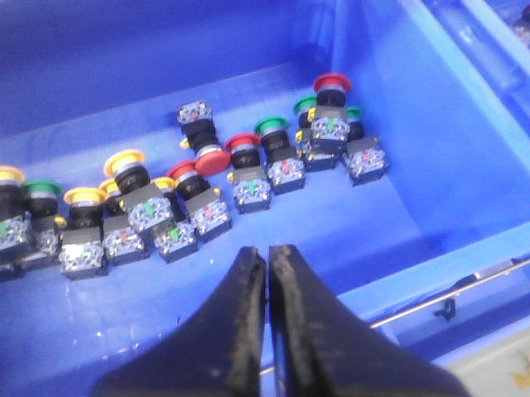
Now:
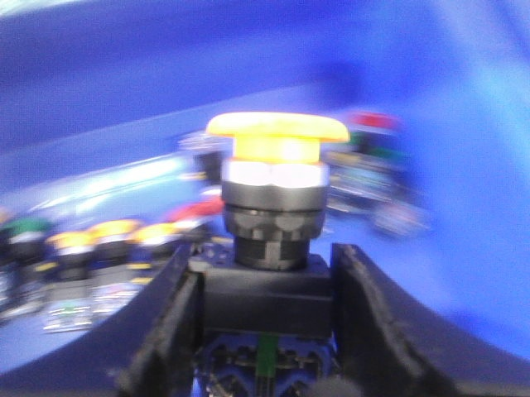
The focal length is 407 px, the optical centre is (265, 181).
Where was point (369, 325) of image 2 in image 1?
on the gripper
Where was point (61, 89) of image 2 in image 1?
[74, 65]
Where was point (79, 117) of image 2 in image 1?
[87, 95]
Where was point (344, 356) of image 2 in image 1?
on the gripper
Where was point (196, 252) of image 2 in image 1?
on the gripper
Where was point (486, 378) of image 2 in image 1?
on the gripper
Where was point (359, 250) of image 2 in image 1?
on the gripper
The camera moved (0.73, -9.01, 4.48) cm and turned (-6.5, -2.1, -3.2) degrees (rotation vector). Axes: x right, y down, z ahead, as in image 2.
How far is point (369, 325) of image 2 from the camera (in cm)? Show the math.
Same point in image 1: it moves with the camera, so can't triangulate
Depth by eye ≈ 8.1 cm
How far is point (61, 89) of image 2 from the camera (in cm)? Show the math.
Same point in image 1: (74, 65)
Lens distortion: small
Without the rotation = (74, 65) rotated by (6.5, 2.1, 3.2) degrees = (93, 5)
Shift in y = 5 - 89 = -84 px
Pixels from centre = 5 - 181 = -176 px
Depth = (focal length × move down - pixels from centre × move ahead) / shift = (407 × (-9.01) - (-176) × 4.48) / (-84) = (-3667.07 - (-788.48)) / (-84) = -2878.59 / (-84) = 34.3 cm
